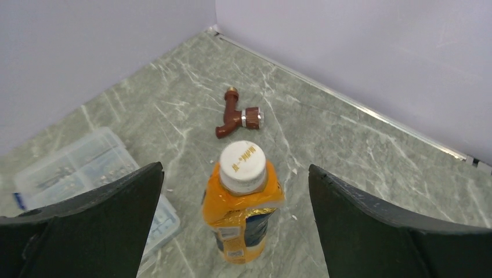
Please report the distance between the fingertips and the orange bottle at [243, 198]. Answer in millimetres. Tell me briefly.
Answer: That's about 31 millimeters.
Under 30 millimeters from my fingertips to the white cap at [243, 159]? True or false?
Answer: true
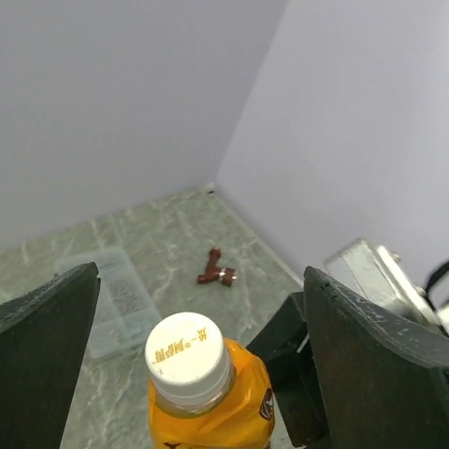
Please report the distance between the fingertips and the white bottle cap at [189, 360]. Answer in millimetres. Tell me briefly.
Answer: That's about 31 millimeters.
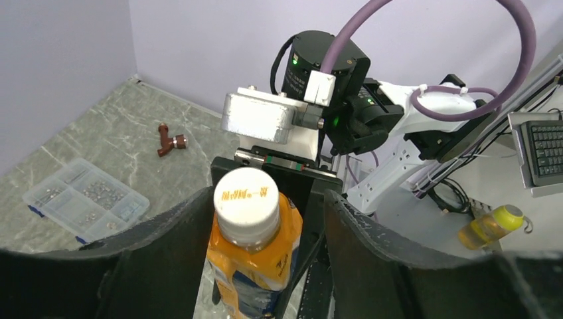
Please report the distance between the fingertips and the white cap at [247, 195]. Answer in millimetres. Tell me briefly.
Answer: That's about 20 millimeters.
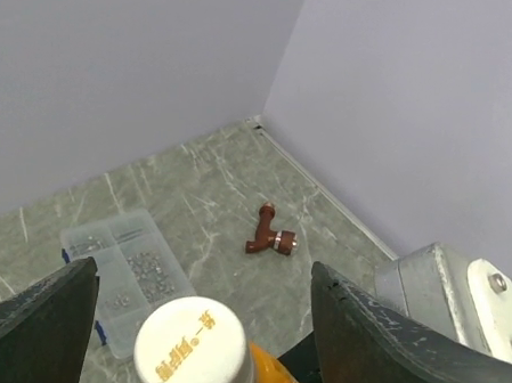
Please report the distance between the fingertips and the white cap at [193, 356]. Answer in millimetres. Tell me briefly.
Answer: That's about 31 millimeters.
